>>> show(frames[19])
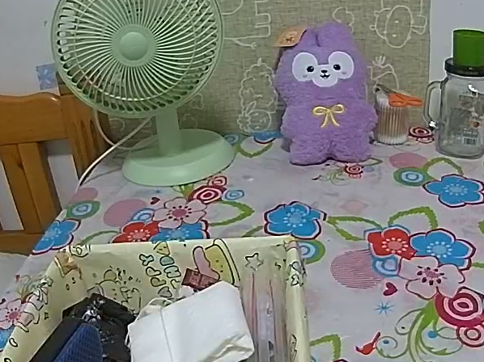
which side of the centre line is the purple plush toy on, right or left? Right
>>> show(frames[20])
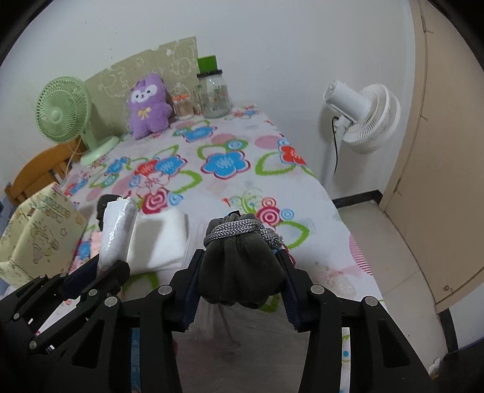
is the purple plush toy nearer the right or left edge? Left
